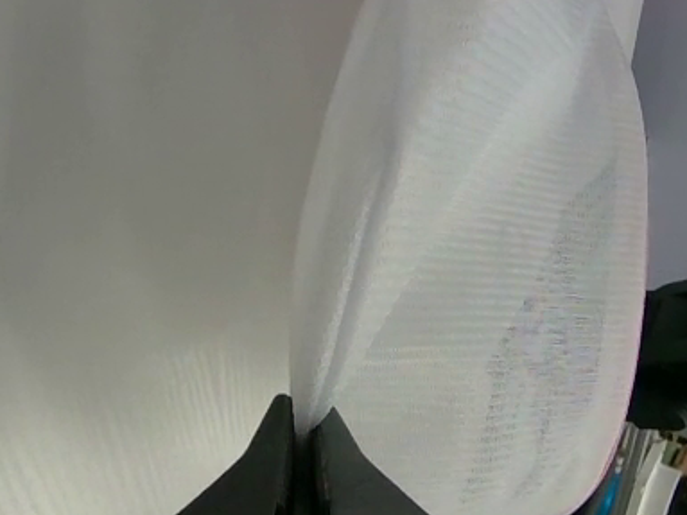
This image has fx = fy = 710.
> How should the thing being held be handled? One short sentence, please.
Move it slowly and pull gently, since the thin material could snag or stretch.
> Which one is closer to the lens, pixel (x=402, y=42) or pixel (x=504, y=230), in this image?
pixel (x=402, y=42)
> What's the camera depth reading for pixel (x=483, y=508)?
about 6.5 in
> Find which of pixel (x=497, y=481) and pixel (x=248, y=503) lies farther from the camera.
pixel (x=497, y=481)
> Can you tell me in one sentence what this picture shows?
It is a close-up from a gripper camera, with two dark fingertips pinching some thin, pale fabric that fills most of the view.
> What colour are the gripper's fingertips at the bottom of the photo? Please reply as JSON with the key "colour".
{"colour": "black"}
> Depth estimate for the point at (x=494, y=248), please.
about 5.9 in
